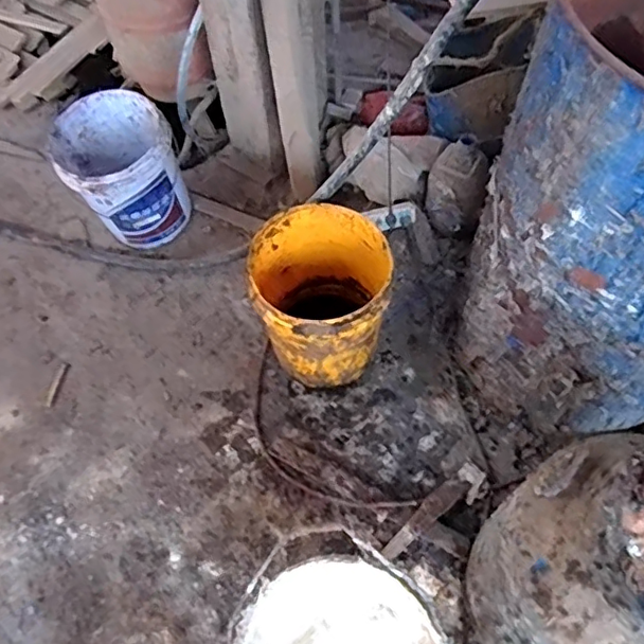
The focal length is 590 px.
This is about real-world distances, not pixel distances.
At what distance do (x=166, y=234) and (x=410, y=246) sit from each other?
674 mm

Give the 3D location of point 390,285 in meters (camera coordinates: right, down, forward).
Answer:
(0.136, -0.073, 1.173)

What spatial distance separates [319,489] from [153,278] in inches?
29.00

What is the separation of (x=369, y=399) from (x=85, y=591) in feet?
2.418

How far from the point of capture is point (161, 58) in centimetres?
161.6

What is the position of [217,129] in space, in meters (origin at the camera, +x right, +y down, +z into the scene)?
(-0.324, -0.598, 1.834)

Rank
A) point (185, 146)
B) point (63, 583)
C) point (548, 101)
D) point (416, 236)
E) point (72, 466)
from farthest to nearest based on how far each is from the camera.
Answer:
point (185, 146), point (416, 236), point (72, 466), point (63, 583), point (548, 101)

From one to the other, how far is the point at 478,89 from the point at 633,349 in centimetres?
83.7

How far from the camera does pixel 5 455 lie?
1.367m

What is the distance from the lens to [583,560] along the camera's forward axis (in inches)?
29.61

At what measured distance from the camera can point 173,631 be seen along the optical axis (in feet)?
3.847

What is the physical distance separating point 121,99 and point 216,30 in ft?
0.991

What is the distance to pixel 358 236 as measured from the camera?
132.4 centimetres

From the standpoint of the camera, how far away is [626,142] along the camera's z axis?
0.732m

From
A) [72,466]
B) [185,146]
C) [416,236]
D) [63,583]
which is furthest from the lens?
[185,146]

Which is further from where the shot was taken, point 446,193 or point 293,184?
point 293,184

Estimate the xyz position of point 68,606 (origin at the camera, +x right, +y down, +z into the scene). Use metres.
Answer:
(-0.520, 0.583, 1.208)

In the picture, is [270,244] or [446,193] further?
[446,193]

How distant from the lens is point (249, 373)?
4.820ft

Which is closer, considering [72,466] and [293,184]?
[72,466]

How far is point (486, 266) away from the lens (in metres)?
1.164

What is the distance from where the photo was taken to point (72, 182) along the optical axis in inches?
55.43

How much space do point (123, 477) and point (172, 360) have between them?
12.12 inches
